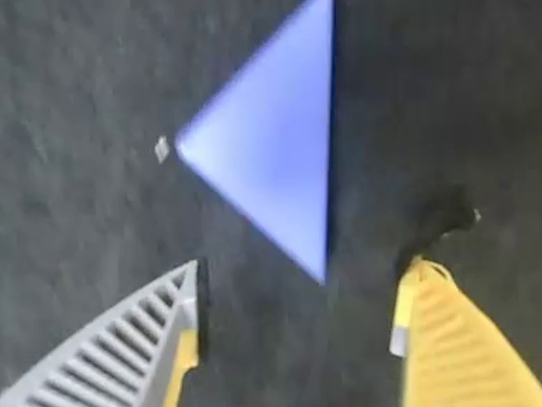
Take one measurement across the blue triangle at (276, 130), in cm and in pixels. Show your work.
Actual size ~ 3.3 cm
Endpoints: (184, 128), (328, 132)
Size in the image = sqrt((328 - 184)**2 + (132 - 128)**2) = 144 px
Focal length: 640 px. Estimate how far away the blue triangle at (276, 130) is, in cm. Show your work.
Distance from the camera = focal length * actual size / size in the image = 640 * 3.3 / 144 = 14.7 cm
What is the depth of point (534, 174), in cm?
15.2
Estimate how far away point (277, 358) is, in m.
0.172
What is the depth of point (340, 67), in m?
0.141
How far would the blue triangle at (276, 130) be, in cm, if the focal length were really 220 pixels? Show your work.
Distance from the camera = focal length * actual size / size in the image = 220 * 3.3 / 144 = 5.0 cm
